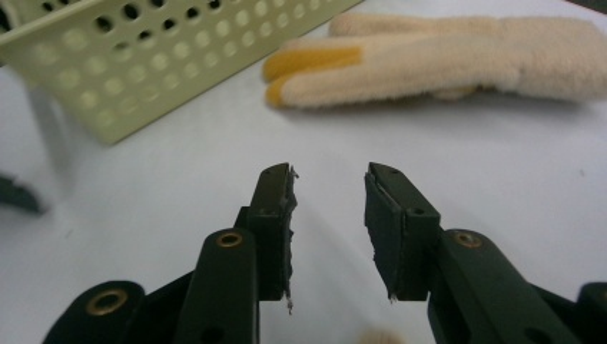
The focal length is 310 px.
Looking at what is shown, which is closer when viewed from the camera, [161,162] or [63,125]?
[161,162]

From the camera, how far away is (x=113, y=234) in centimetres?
17.1

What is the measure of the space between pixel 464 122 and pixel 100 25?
0.206 metres

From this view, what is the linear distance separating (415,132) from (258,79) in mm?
115

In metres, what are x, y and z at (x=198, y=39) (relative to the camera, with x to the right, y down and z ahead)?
(-0.065, -0.083, 0.194)

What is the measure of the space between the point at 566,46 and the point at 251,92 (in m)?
0.182

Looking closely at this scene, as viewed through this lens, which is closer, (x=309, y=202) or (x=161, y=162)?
(x=309, y=202)

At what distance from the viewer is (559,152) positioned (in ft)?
0.537

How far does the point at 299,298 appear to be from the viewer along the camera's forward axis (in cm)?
14.1

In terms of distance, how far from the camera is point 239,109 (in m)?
0.210

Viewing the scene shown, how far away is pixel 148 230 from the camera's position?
170 millimetres

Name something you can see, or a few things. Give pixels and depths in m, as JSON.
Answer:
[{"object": "pale yellow perforated basket", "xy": [143, 65], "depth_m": 0.183}]

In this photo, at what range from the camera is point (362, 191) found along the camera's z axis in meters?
0.166

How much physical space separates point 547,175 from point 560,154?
1.7 centimetres

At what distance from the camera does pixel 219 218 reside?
16.8cm

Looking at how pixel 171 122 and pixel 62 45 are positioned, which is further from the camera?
pixel 171 122

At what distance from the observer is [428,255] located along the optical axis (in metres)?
0.074

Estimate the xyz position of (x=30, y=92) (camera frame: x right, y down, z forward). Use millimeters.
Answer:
(-219, -64, 248)
